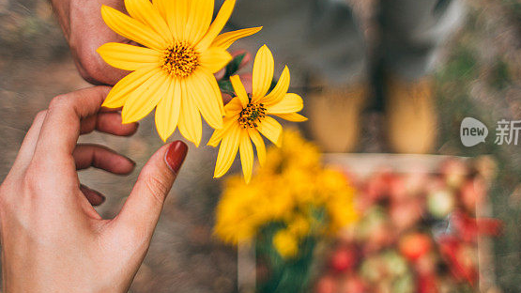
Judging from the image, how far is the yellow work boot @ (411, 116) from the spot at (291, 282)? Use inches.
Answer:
They're about 15.1 inches apart.
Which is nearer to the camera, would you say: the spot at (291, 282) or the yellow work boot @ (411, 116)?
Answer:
It's the spot at (291, 282).
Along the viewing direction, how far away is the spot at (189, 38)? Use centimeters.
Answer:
Roughly 40.6 centimeters.
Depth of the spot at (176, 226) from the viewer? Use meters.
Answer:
I'd estimate 0.950 meters.
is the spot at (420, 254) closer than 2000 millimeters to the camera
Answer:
Yep.
